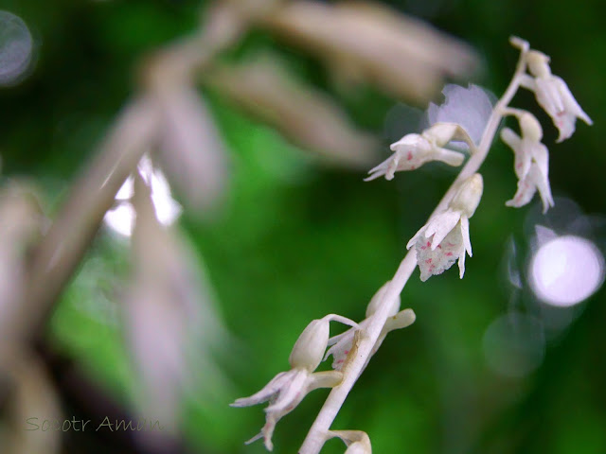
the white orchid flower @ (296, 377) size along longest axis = 16 millimetres
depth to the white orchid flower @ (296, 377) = 98 millimetres
